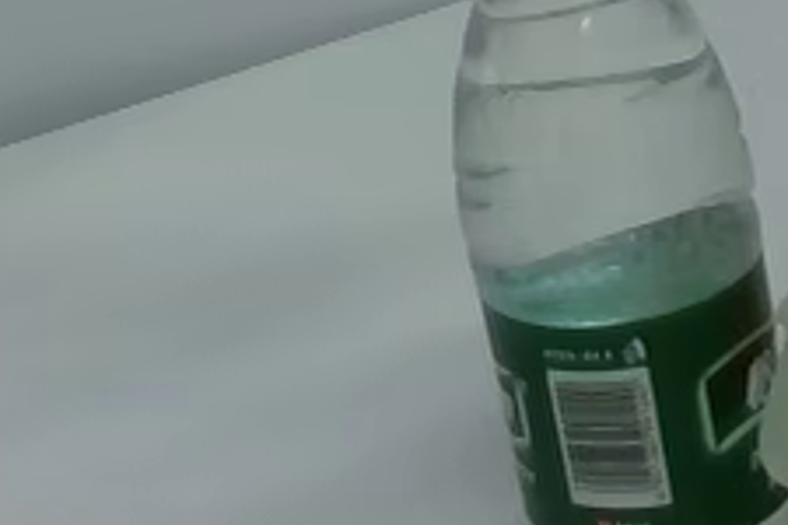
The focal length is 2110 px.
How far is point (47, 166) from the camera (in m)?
0.846
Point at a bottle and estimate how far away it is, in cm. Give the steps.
Position in the image: (611, 225)
Edges: (470, 253), (754, 211)
Span in pixels = √((754 - 470)² + (253 - 211)²) = 287 px
Physical span ≈ 5.8 cm
Depth = focal length × physical span / span in pixels = 2110 × 5.8 / 287 = 42.6 cm
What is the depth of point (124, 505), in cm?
56.9
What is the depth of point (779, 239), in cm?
63.8
